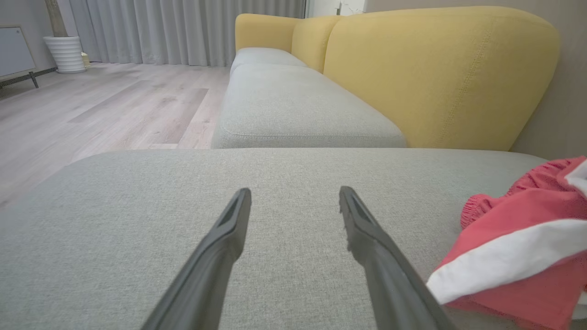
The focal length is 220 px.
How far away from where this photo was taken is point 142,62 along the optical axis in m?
3.150

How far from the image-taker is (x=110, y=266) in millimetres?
196

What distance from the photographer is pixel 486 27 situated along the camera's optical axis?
0.503 m

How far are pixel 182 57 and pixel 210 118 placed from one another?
238.1cm

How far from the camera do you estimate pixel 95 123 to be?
1333mm

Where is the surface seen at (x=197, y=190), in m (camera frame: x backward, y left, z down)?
(-0.290, 0.125, 0.020)

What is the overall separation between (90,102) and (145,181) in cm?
196.9

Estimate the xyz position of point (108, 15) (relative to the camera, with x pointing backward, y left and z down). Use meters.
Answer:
(-2.793, 2.444, -2.118)

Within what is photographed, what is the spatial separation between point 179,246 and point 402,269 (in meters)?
0.213

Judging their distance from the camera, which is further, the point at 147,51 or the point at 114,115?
the point at 147,51

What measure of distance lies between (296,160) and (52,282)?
0.316 metres

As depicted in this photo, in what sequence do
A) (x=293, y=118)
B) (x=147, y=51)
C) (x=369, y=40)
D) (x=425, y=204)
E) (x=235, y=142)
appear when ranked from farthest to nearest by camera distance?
1. (x=147, y=51)
2. (x=369, y=40)
3. (x=293, y=118)
4. (x=235, y=142)
5. (x=425, y=204)

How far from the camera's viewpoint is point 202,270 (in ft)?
0.216

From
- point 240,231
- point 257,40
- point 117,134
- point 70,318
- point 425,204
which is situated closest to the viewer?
point 240,231

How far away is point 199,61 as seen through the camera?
3281 mm

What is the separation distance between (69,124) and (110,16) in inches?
102.28

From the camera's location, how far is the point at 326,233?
24.1 centimetres

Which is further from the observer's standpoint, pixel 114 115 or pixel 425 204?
pixel 114 115

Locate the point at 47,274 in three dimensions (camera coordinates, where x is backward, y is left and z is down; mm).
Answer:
(-185, 218, 88)

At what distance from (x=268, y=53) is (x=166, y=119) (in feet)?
3.532

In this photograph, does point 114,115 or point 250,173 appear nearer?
point 250,173

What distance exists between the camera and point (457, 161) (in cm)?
43.0

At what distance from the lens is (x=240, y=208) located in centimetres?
9.0
